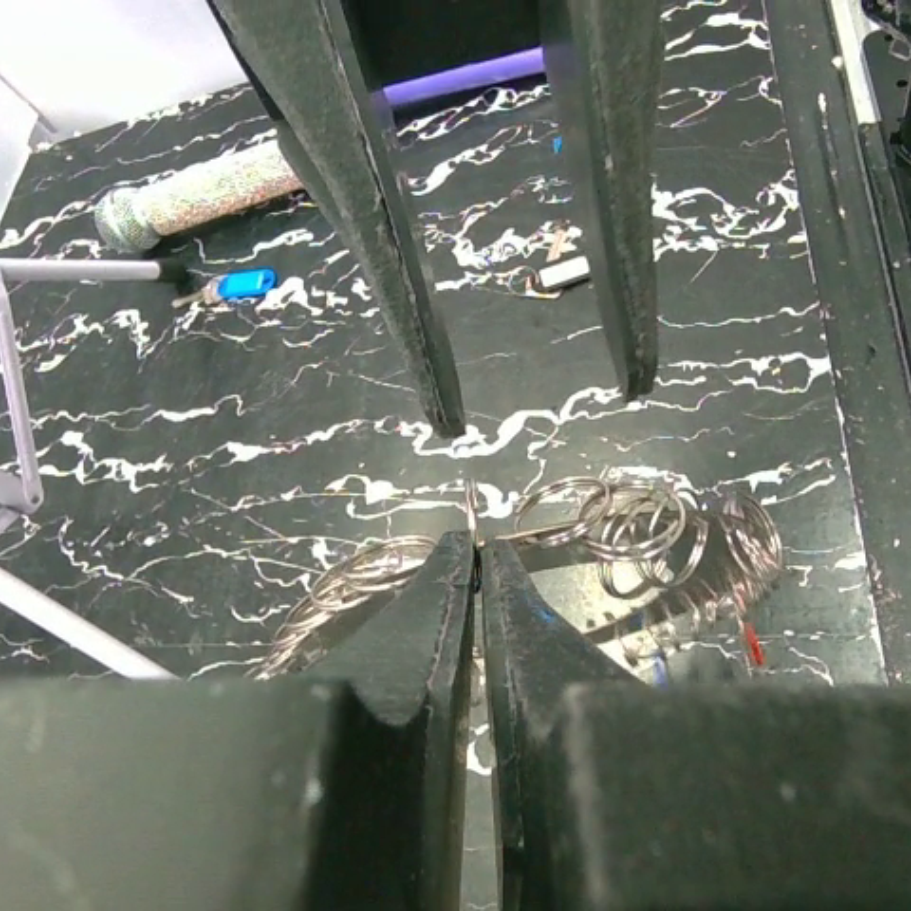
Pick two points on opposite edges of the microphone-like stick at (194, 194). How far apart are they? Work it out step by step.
Actual size ≈ 4.1 cm
Opposite edges: (184, 169), (204, 220)
Size in pixels = √((204 − 184)² + (220 − 169)²) = 55 px
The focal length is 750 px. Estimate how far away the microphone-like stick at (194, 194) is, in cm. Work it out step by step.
Depth = focal length × actual size ÷ size in pixels = 750 × 4.1 ÷ 55 = 55.9 cm
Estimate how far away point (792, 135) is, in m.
0.457
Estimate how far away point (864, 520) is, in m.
0.351
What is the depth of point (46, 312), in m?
0.630
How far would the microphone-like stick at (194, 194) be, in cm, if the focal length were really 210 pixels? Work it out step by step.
Depth = focal length × actual size ÷ size in pixels = 210 × 4.1 ÷ 55 = 15.7 cm
